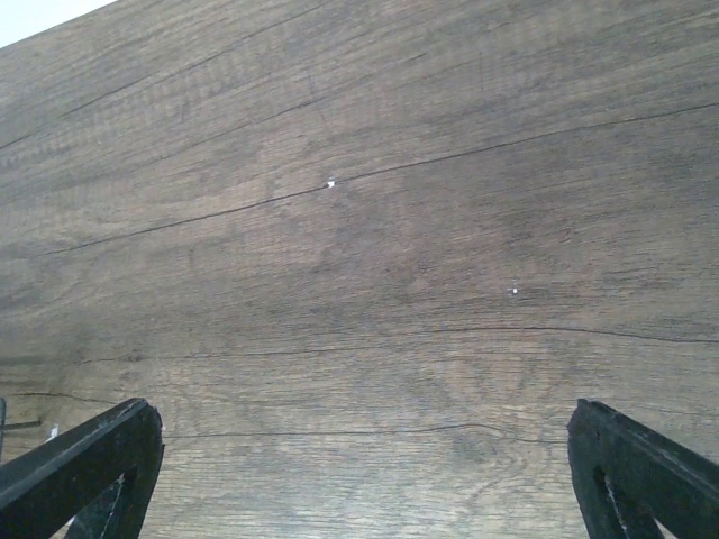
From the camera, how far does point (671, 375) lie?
6.70 inches

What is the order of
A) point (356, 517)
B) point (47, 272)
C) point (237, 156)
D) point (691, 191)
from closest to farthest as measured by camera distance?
point (691, 191), point (356, 517), point (237, 156), point (47, 272)

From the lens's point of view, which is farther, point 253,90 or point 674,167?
point 253,90

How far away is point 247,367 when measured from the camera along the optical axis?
0.227 m

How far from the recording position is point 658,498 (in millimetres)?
67

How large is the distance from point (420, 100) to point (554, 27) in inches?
2.72

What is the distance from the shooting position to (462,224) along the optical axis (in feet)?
0.669

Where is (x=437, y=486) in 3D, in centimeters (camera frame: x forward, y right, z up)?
(19.1, 3.5, -9.5)

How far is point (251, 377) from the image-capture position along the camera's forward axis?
22.6 cm

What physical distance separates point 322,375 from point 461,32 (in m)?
0.184

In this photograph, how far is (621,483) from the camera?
7.6cm

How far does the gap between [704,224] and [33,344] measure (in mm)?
367

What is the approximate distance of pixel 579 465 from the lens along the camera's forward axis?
3.57 inches

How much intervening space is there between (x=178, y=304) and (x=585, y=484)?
8.57 inches

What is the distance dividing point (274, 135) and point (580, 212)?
16.0cm

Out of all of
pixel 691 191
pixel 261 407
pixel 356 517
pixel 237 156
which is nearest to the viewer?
pixel 691 191

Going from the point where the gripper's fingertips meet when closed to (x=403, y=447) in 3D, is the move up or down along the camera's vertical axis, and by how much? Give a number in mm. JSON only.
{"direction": "down", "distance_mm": 46}

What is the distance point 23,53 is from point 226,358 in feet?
0.941

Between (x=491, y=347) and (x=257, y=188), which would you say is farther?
(x=257, y=188)

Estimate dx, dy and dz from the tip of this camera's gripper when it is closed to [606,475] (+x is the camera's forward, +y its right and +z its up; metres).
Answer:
(-0.014, 0.045, -0.004)

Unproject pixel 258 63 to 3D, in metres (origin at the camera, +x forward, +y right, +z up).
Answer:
(0.253, -0.057, 0.120)

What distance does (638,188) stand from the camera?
0.183m

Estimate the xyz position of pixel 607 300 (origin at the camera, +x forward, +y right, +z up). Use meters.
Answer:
(0.181, 0.104, -0.013)

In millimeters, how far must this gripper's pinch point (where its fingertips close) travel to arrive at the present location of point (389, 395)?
111

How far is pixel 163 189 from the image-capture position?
262 mm

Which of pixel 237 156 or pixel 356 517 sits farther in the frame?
pixel 237 156

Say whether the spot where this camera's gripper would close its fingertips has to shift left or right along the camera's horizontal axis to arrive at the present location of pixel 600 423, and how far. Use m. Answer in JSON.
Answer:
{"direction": "right", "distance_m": 0.045}
